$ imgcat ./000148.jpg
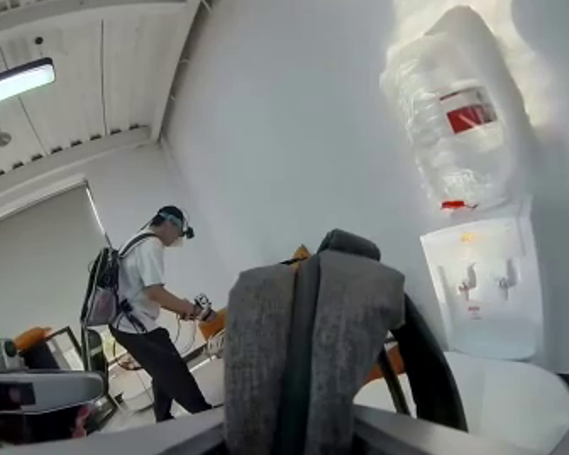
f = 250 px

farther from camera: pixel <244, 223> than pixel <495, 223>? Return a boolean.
True
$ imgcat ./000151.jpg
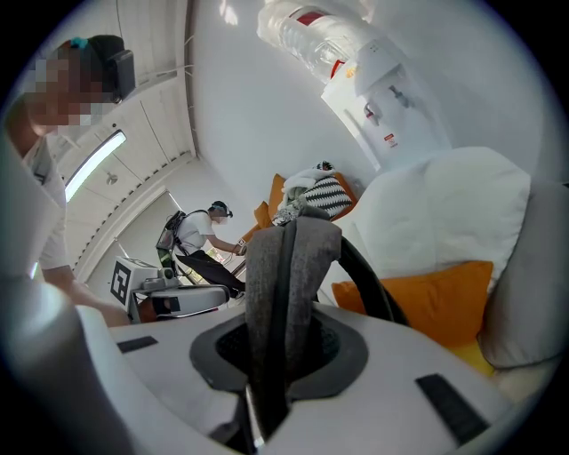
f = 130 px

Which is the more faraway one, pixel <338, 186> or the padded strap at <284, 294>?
pixel <338, 186>
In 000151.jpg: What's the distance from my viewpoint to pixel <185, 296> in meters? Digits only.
0.14
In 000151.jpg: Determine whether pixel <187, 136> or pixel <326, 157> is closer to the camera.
pixel <326, 157>
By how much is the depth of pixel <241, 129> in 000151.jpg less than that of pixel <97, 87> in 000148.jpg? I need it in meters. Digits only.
0.74
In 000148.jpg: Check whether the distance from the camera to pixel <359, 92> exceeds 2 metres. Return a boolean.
False
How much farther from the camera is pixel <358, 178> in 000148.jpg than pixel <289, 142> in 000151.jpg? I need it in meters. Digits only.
0.22
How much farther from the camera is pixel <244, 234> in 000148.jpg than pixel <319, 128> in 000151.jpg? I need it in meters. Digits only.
1.50
